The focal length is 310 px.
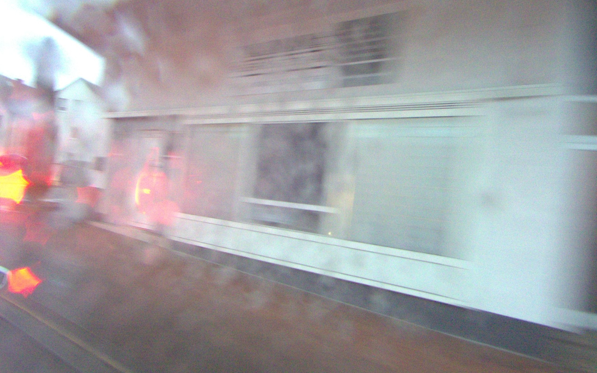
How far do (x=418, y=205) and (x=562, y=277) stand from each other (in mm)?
1557

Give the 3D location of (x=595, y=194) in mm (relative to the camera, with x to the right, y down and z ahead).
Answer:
(3084, -2, 3203)

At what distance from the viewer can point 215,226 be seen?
17.5 ft

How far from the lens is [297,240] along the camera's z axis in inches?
181

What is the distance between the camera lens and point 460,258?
3.57 m

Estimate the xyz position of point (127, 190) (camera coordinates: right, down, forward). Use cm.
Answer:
(-385, -9, 685)

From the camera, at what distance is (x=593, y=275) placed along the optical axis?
320cm

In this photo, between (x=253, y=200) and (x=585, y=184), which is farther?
(x=253, y=200)

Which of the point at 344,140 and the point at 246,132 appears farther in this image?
the point at 246,132

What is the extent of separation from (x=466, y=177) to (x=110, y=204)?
7294 millimetres

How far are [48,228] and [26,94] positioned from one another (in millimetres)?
4021

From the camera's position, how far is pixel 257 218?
199 inches

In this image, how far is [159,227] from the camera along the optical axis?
20.5 feet

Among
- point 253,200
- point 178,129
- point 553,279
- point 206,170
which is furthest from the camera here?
point 178,129

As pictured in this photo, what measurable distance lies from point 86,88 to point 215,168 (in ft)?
127

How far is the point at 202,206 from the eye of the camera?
561 cm

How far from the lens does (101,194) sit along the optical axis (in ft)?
23.3

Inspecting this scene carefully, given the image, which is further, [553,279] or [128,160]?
[128,160]

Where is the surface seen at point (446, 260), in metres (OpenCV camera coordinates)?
(1.74, 0.74, 3.64)

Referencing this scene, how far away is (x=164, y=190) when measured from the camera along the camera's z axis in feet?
20.6

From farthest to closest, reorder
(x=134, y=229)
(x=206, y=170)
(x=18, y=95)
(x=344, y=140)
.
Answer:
(x=18, y=95) → (x=134, y=229) → (x=206, y=170) → (x=344, y=140)

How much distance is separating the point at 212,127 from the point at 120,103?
3.28m

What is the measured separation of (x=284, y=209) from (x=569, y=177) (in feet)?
11.5
